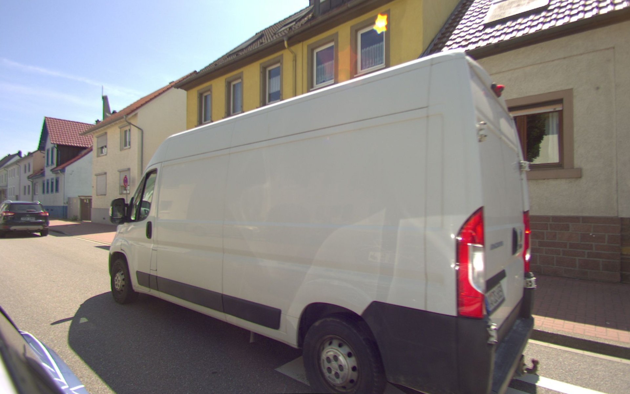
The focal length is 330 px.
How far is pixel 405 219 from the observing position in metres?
2.00

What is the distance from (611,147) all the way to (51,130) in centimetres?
4098

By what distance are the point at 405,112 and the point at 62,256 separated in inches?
437

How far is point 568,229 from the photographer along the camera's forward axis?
1491 millimetres

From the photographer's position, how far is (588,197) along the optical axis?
1.46 metres

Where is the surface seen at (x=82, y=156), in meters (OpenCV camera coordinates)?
(-21.17, -3.53, 30.40)

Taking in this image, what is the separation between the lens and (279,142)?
2.84 m

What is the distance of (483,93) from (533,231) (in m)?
0.76

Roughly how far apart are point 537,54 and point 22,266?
409 inches

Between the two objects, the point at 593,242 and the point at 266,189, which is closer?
the point at 593,242

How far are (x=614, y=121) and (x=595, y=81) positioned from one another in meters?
0.21

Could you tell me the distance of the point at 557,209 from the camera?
1534mm

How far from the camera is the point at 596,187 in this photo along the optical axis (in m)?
1.45

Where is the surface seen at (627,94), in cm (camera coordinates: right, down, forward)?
(139, -43, 144)

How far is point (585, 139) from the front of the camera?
150 cm

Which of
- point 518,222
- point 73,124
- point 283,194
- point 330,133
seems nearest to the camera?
point 518,222

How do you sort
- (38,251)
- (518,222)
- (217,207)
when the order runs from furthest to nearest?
(38,251)
(217,207)
(518,222)

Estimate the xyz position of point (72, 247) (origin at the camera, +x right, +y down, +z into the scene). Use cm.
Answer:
(-873, 183, 1202)

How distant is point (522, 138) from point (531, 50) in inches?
18.0

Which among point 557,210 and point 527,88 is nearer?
point 557,210

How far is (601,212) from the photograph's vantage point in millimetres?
1416

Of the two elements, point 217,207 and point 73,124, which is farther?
point 73,124

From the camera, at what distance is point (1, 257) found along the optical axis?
923 cm
